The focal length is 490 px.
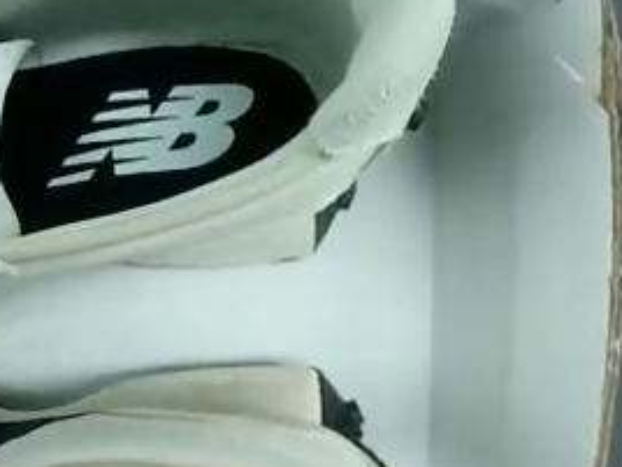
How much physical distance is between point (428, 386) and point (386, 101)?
0.453 ft

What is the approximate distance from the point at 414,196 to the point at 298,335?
0.071 m

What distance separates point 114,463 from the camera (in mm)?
81

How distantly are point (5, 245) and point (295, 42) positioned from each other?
0.093 m

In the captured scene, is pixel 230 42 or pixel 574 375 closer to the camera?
pixel 574 375

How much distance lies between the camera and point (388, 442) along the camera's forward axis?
0.185m

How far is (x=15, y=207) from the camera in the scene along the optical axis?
126mm

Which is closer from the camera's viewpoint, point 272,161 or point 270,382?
point 272,161

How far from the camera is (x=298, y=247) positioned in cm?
17.9

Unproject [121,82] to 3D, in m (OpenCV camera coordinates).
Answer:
(-0.058, -0.048, 0.138)

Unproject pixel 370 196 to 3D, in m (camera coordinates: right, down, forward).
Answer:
(0.023, -0.015, 0.191)

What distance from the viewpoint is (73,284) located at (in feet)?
0.535

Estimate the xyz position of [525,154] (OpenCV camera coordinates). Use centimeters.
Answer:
(6.0, -2.5, 13.3)

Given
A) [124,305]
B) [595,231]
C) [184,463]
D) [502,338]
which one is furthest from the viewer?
[124,305]

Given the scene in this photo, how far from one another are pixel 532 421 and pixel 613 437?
0.496ft

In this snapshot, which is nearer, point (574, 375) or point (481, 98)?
point (574, 375)

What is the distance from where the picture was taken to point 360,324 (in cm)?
18.7

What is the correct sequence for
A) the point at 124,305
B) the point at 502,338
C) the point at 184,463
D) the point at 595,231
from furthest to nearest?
the point at 124,305, the point at 502,338, the point at 595,231, the point at 184,463

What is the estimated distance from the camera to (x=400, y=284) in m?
0.191

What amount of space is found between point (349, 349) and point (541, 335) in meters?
0.082

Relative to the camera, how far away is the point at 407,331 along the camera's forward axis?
0.190 m

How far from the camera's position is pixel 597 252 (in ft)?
0.343

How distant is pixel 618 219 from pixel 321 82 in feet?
0.294
